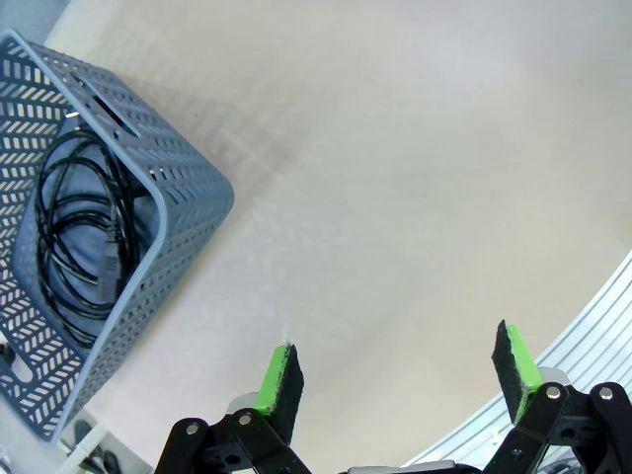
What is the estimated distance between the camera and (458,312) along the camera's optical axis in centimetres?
28.5

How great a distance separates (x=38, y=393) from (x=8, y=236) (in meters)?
0.185

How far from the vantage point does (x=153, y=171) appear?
0.175 meters

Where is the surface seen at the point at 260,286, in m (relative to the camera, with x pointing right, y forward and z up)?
(-0.049, 0.301, -0.038)

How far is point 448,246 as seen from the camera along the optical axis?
0.274 meters

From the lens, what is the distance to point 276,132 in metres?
0.271

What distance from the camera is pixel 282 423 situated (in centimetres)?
10.0

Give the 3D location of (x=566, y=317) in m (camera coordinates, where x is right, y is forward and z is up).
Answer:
(0.232, 0.273, -0.070)

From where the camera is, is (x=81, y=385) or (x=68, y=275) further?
(x=68, y=275)

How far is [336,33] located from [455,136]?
0.124 m

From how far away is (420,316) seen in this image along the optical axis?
28.9cm

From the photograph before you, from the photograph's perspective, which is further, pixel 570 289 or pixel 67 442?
pixel 67 442

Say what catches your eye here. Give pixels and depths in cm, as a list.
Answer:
- bare tabletop (389, 371): 30.4 cm

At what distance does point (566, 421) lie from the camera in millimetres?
73

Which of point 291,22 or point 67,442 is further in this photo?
point 67,442

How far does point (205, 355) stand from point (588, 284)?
370 millimetres

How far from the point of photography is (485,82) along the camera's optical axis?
0.242m

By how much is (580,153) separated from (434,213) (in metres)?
0.145
